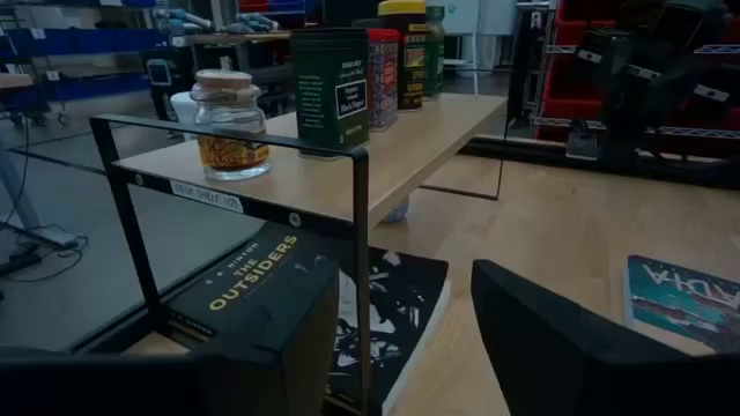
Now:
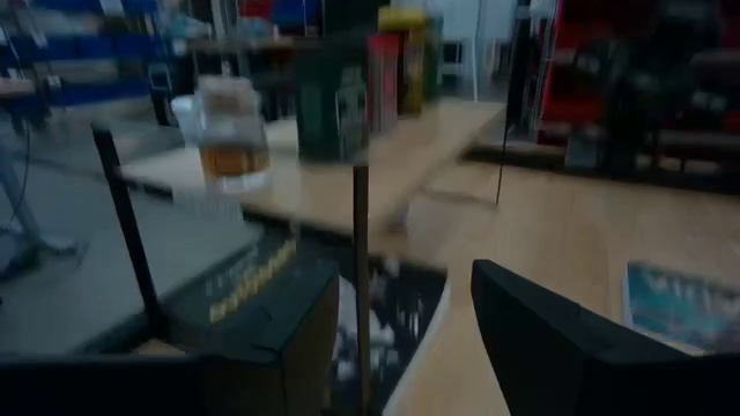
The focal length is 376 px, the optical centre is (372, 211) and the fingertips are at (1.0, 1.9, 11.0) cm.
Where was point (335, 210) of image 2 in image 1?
[335, 204]
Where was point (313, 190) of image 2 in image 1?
[313, 184]
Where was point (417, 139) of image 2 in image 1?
[418, 133]
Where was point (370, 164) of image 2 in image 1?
[370, 158]
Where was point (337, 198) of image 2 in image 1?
[337, 191]
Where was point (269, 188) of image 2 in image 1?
[269, 183]
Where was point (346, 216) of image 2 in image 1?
[346, 209]
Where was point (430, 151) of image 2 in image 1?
[431, 146]
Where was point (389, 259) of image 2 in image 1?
[389, 252]
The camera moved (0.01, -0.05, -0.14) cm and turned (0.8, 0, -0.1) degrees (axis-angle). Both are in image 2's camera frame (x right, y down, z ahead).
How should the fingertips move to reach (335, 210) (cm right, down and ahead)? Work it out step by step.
In image 1: (335, 204)
Lens distortion: small
Corrected for the turn = (335, 204) rotated by (-0.8, 0, 0.1) degrees = (335, 209)
Parallax in y = 209 - 210 = -1 px, too small to triangulate
Depth ~ 19.1 cm
Right of the camera = (x - centre x) * depth / focal length = (335 - 372) * 19.1 / 376 = -1.9 cm
Down from the camera = (y - centre y) * depth / focal length = (210 - 211) * 19.1 / 376 = -0.1 cm
Offset = (right, down, depth) - fingertips = (-1.9, -0.1, 19.1) - (1.0, 1.9, 11.0) = (-2.9, -2.0, 8.1) cm
Between the fingers? no
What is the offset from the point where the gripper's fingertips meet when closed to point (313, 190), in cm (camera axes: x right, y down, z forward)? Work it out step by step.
In image 1: (313, 184)
Lens distortion: small
Corrected for the turn = (313, 184) rotated by (-0.8, 0, 0.1) degrees = (313, 189)
Parallax in y = 189 - 190 = -1 px, too small to triangulate
Depth ~ 21.7 cm
Right of the camera = (x - centre x) * depth / focal length = (313 - 372) * 21.7 / 376 = -3.4 cm
Down from the camera = (y - centre y) * depth / focal length = (190 - 211) * 21.7 / 376 = -1.2 cm
Offset = (right, down, depth) - fingertips = (-3.4, -1.2, 21.7) - (1.0, 1.9, 11.0) = (-4.4, -3.1, 10.7) cm
Between the fingers? no
